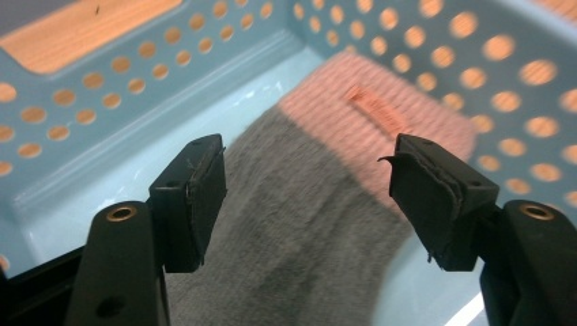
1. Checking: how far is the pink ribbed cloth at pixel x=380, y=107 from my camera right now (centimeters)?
12.8 cm or so.
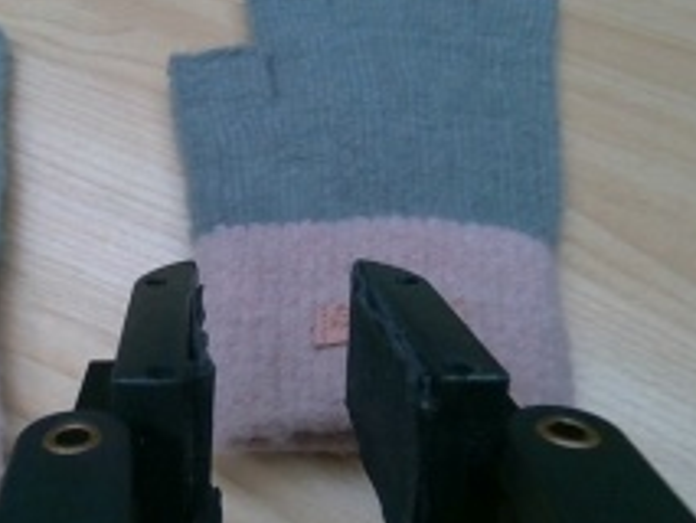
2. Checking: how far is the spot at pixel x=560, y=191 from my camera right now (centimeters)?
20.4 cm or so.
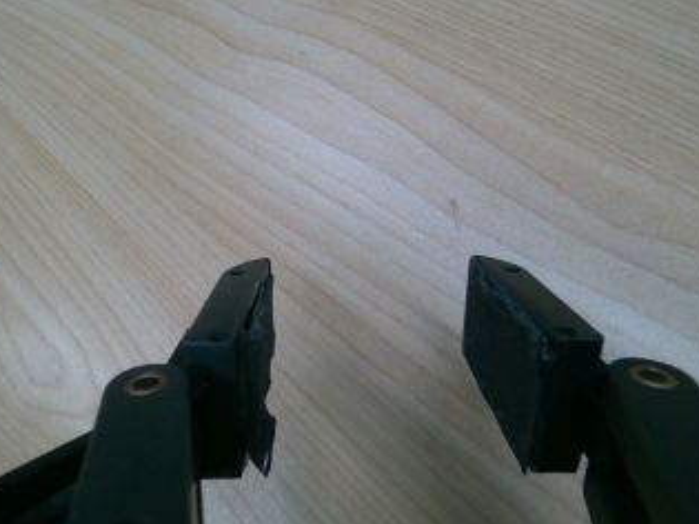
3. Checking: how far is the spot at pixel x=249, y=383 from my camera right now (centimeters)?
7.5 cm or so.
